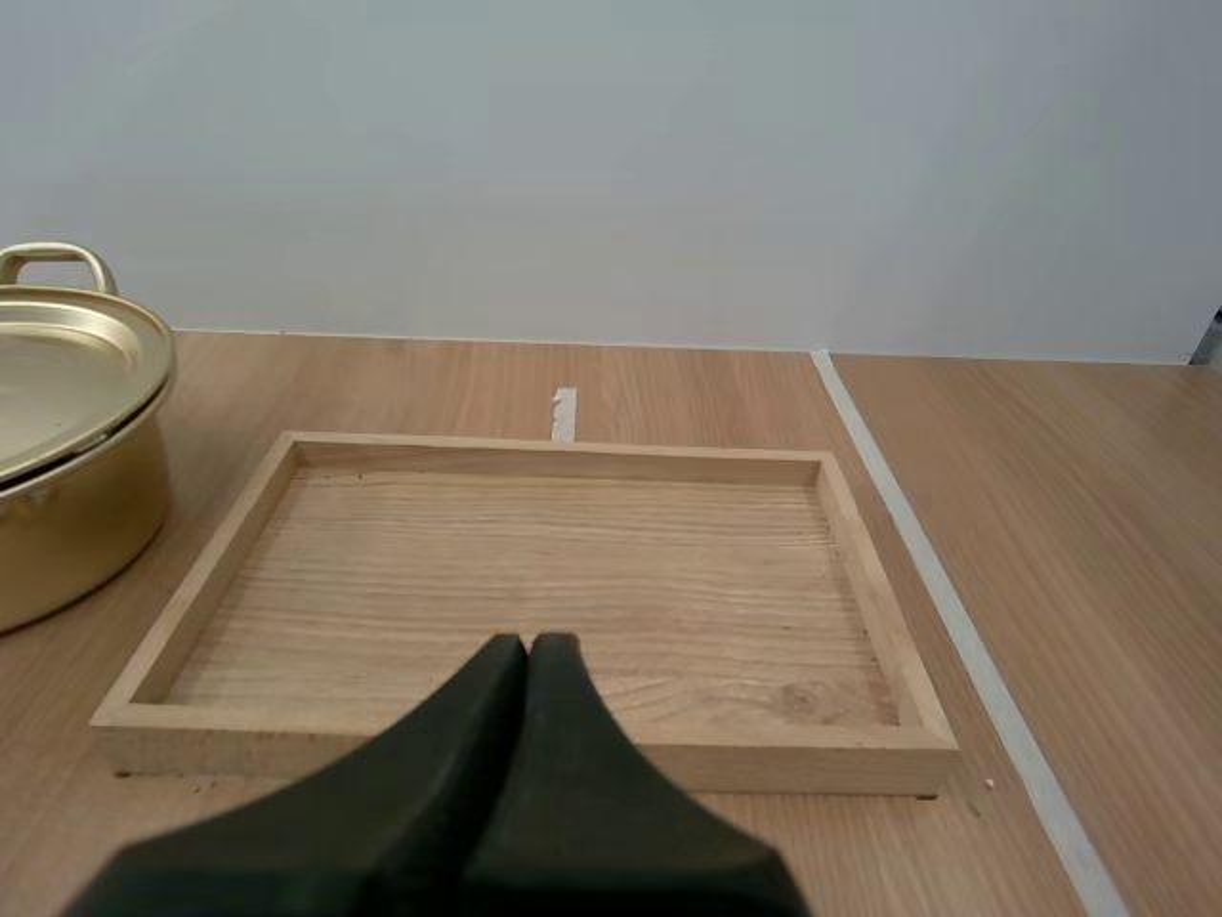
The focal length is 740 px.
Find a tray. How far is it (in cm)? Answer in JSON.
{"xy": [537, 553], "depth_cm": 30.7}
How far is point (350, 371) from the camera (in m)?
0.441
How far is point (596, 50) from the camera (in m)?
0.384
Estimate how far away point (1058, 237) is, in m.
0.447
